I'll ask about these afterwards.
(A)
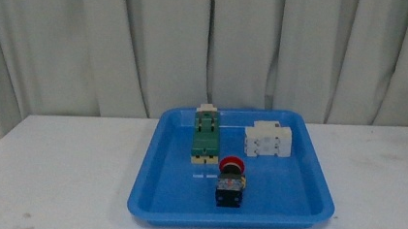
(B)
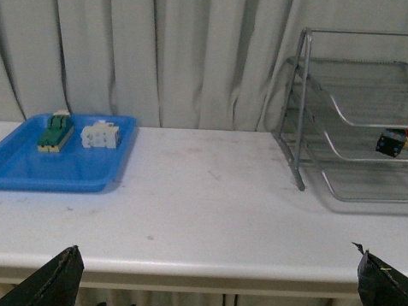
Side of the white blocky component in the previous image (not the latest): right.
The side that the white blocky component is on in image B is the left.
